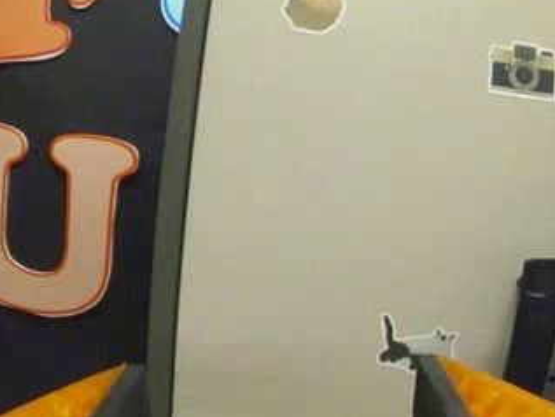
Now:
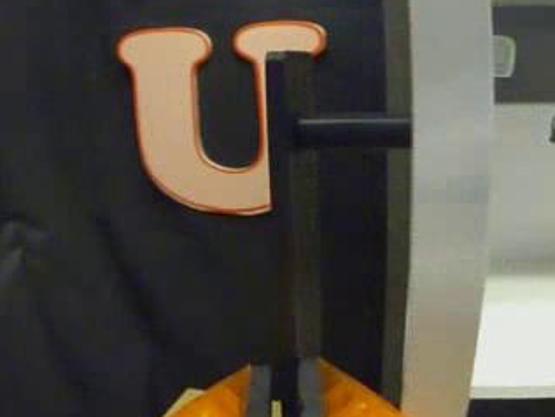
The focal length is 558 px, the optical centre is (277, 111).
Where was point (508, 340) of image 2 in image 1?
hidden
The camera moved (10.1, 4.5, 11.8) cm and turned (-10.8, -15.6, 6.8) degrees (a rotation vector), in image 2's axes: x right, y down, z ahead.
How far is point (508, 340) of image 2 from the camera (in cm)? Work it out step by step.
Same point in image 1: hidden, so can't triangulate
Depth ≈ 44.5 cm
